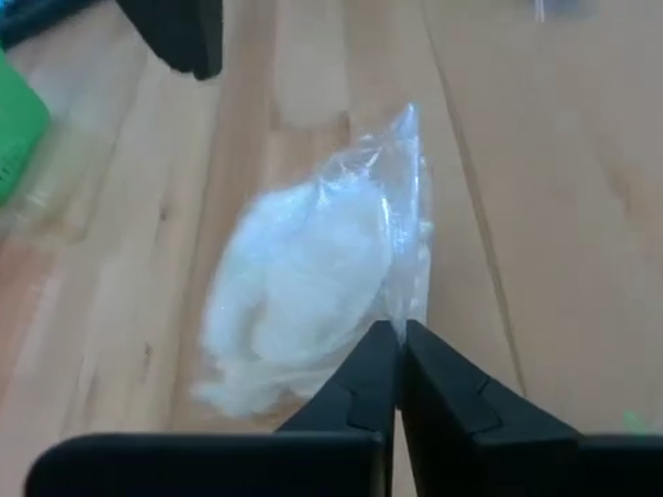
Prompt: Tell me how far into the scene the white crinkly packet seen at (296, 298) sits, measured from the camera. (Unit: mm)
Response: Close to 134mm.

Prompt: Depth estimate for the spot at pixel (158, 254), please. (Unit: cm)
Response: I'd estimate 21.6cm.

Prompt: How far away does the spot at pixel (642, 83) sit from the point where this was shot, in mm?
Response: Somewhere near 151mm.

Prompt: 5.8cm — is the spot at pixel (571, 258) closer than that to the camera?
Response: no

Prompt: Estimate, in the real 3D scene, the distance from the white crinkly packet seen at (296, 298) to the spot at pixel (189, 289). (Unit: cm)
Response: ~7.9cm

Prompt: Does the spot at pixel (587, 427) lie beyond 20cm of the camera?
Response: no

